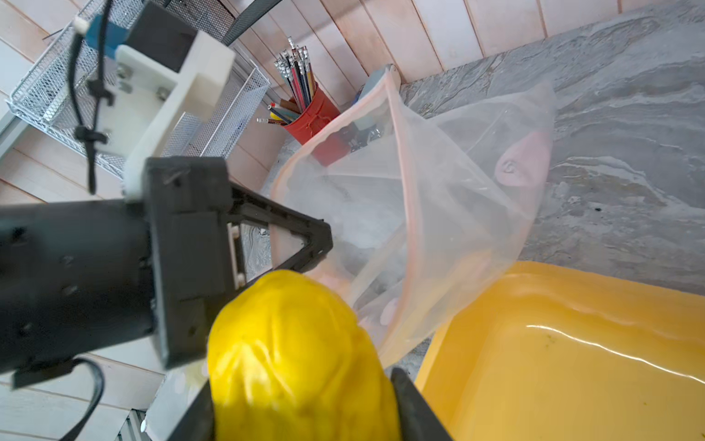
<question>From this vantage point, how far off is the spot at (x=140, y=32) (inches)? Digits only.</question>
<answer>4.8</answer>
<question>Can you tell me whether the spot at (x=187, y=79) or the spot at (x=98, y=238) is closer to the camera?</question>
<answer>spot at (x=98, y=238)</answer>
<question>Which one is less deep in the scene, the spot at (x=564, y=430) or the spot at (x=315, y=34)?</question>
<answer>spot at (x=564, y=430)</answer>
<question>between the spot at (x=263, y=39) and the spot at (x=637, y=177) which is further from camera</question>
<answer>spot at (x=263, y=39)</answer>
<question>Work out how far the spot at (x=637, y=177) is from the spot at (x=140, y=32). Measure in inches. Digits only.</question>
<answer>15.0</answer>
